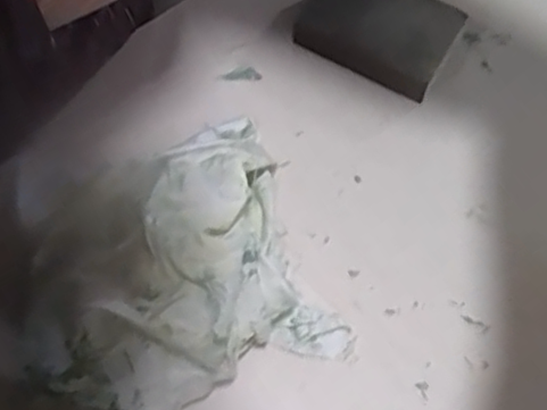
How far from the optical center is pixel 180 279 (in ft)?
1.180

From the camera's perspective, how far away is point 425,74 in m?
0.456

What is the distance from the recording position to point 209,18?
0.492 m

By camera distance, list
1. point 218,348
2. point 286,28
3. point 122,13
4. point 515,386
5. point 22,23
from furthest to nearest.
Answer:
1. point 286,28
2. point 122,13
3. point 515,386
4. point 218,348
5. point 22,23

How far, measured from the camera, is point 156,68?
1.577ft

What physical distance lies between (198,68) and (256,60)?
4.0 centimetres

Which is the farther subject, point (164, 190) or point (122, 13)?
point (122, 13)

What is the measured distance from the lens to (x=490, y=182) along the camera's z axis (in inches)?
18.02

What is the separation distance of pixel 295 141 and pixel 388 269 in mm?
104

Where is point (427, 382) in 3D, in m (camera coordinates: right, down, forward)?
(0.083, 0.096, 0.385)

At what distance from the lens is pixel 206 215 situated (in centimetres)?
35.2

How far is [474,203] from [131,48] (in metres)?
0.249

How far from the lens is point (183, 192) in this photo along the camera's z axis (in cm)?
35.2

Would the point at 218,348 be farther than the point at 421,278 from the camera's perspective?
No

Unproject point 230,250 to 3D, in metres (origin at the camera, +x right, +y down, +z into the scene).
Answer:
(-0.021, 0.022, 0.347)

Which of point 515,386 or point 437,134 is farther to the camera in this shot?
point 437,134

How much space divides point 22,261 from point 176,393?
11.5cm

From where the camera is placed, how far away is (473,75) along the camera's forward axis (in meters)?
0.502

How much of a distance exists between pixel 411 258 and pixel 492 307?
54 millimetres

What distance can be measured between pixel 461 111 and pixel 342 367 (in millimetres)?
201

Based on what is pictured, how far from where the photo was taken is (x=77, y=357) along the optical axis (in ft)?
1.133

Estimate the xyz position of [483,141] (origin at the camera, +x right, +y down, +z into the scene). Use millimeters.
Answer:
(139, -42, 475)

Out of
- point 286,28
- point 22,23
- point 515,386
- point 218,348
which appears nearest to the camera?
point 22,23
